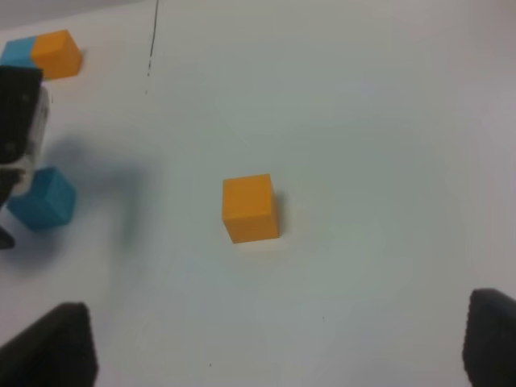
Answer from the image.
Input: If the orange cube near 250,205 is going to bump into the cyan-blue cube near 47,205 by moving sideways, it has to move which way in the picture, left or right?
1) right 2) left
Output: 2
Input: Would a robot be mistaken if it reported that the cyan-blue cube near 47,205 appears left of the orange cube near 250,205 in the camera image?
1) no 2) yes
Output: 1
